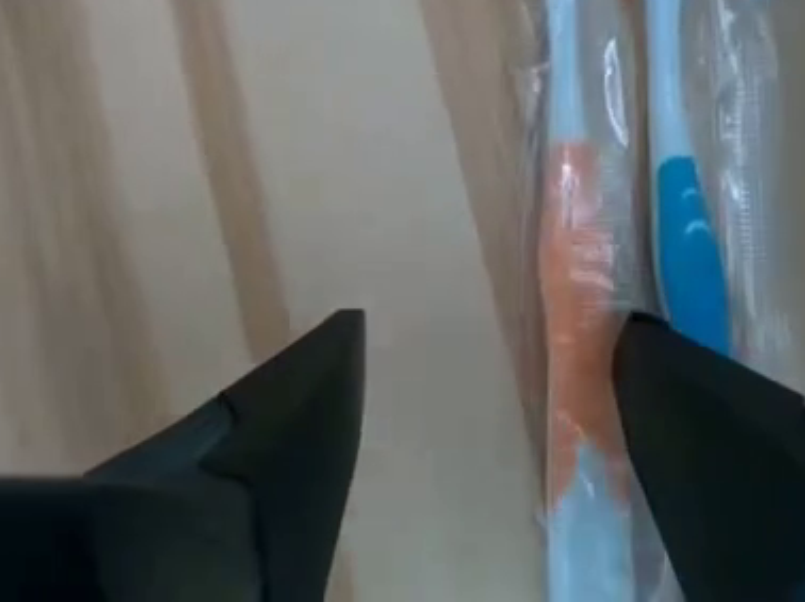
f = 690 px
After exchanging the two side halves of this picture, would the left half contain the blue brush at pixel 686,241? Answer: Yes.
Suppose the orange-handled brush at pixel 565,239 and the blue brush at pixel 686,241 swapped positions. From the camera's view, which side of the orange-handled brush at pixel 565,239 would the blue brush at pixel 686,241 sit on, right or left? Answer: Left.
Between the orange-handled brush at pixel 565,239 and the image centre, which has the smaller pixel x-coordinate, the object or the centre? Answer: The centre.
